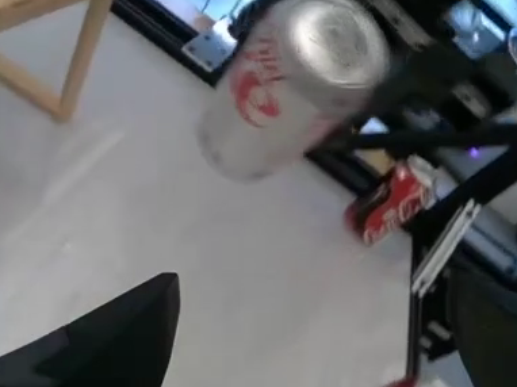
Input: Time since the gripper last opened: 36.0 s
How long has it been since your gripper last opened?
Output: 36.0 seconds
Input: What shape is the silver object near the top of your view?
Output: Cylindrical
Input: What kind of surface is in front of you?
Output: A plain white surface
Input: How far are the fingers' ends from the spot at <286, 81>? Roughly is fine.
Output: 12 cm
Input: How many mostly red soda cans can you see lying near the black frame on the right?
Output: There is one.
